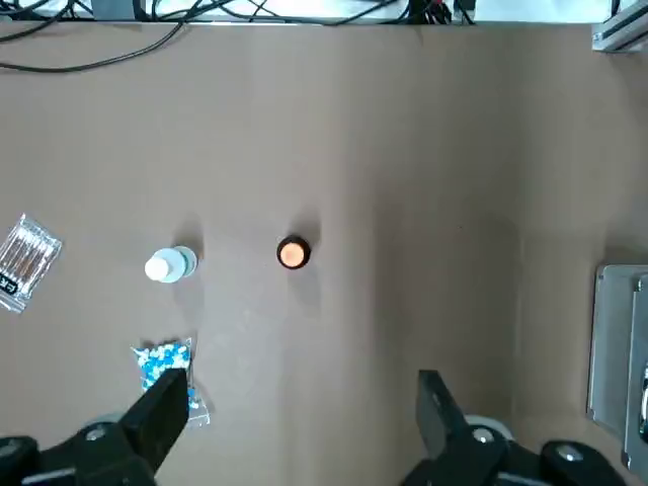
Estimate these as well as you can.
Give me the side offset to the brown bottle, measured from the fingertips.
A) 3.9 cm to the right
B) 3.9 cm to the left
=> B
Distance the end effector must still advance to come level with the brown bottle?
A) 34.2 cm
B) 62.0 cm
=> A
